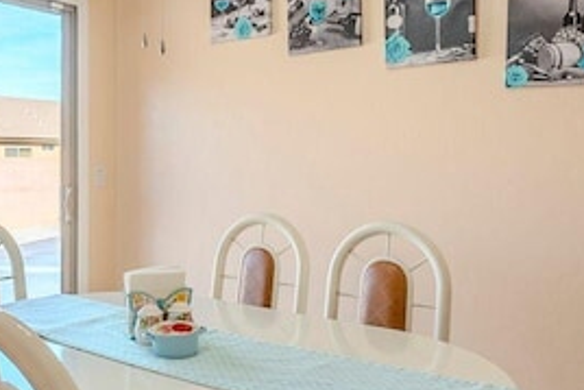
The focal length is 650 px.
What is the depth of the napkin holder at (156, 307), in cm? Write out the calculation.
Edges: (147, 267), (147, 344)
Real size ~ 18.9 cm
Size in the image = 344 - 267 = 77 px
Depth = focal length * real size / size in the image = 650 * 18.9 / 77 = 159.5 cm
